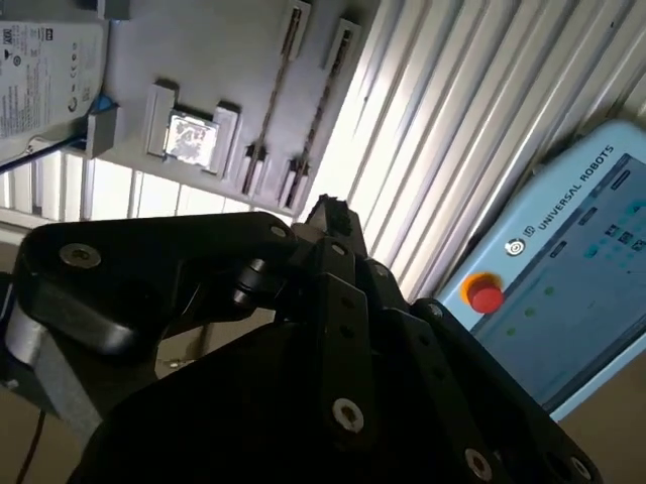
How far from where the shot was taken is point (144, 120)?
30.3 cm

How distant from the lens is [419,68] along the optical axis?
0.302 meters

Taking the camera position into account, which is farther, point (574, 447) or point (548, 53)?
point (548, 53)

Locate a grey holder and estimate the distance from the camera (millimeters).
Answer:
[225, 138], 308 millimeters

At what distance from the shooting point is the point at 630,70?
308 mm

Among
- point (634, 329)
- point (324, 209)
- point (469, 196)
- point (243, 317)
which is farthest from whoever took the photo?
point (634, 329)

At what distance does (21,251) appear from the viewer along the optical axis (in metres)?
0.068

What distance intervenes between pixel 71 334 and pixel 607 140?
0.362 metres

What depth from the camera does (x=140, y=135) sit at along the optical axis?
0.311 m

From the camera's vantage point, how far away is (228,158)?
12.59 inches

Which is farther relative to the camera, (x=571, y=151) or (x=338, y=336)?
(x=571, y=151)

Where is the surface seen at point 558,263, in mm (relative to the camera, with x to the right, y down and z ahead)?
(214, 20, 358)

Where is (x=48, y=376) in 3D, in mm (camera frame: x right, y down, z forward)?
(-46, 23, 67)

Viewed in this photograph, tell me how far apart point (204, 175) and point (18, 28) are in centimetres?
15.3

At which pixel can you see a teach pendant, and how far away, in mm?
(575, 262), 359 mm

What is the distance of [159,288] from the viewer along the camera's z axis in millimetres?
74

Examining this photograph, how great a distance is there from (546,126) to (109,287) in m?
0.355

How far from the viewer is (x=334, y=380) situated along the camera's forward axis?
2.66 inches

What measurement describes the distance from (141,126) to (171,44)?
66 millimetres
